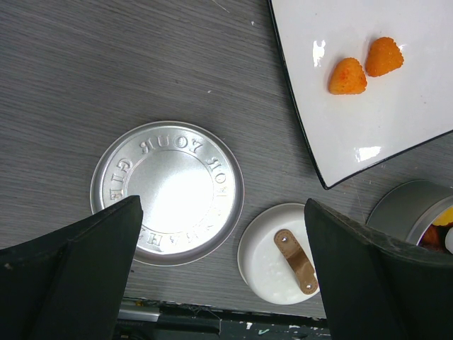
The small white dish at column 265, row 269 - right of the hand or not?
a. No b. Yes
b.
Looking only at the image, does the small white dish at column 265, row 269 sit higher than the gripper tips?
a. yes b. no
b.
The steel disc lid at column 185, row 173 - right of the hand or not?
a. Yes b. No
b.
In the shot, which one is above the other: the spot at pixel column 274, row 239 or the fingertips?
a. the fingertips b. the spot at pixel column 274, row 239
a.
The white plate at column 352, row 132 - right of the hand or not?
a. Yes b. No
a.
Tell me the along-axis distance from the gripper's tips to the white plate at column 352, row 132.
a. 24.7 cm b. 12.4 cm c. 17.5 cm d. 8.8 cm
b.
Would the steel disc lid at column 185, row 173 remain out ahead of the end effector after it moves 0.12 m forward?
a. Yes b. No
b.
